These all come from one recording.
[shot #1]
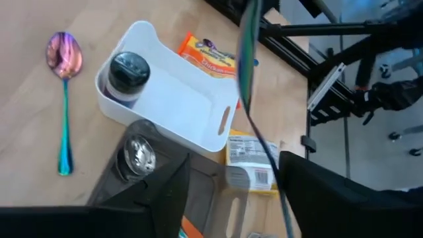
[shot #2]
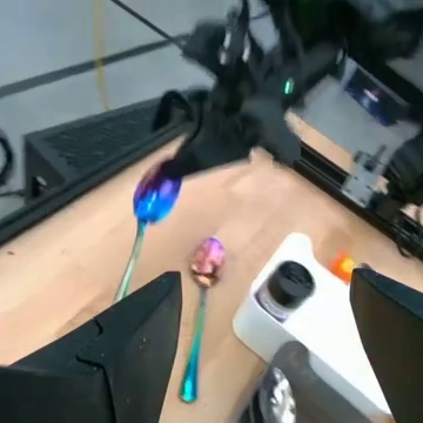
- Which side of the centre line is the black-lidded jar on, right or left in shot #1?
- Left.
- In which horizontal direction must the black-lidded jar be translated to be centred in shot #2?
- Left.
